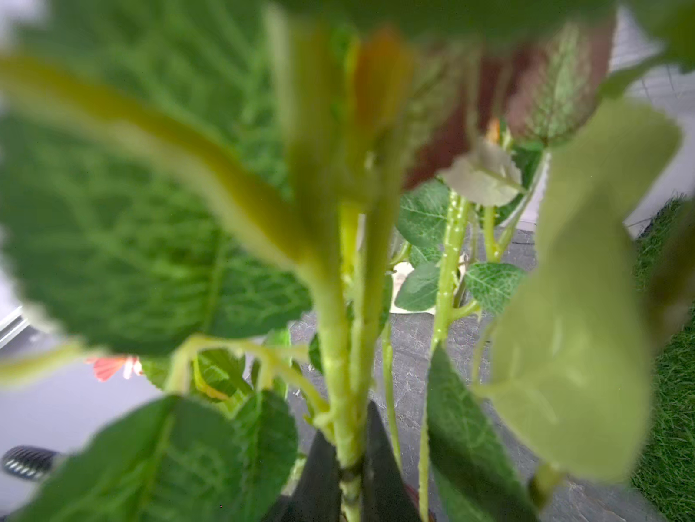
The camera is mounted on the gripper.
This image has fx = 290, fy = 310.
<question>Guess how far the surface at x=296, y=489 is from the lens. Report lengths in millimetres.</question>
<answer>65</answer>
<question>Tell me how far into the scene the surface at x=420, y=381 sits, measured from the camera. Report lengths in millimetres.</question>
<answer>450</answer>
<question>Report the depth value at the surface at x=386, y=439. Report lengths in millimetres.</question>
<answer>81</answer>
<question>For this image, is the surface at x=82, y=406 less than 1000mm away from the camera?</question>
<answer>yes</answer>
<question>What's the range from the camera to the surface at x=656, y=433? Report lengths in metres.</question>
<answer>0.281</answer>
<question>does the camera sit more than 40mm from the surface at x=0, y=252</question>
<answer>yes</answer>
